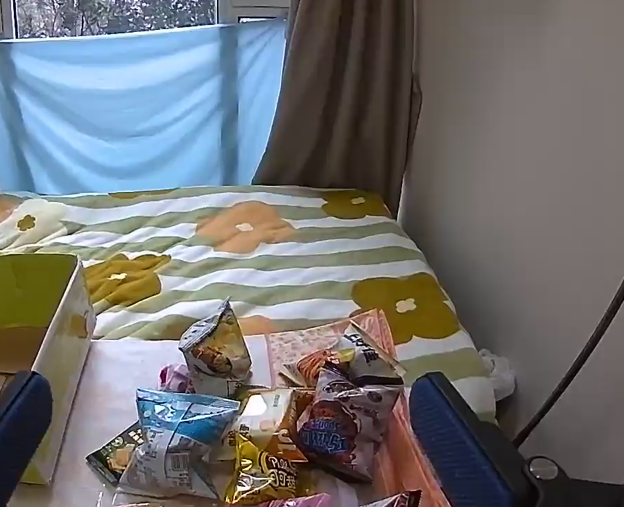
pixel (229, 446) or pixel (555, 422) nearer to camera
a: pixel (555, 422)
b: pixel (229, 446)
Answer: b: pixel (229, 446)
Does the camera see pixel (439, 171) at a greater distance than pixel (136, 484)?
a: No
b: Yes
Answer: b: Yes
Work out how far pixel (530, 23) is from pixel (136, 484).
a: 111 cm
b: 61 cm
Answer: a: 111 cm
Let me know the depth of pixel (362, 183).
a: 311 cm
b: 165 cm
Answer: b: 165 cm
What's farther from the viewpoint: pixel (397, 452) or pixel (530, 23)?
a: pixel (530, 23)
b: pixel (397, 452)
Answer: a: pixel (530, 23)
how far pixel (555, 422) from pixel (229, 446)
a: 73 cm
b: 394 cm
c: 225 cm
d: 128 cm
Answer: a: 73 cm
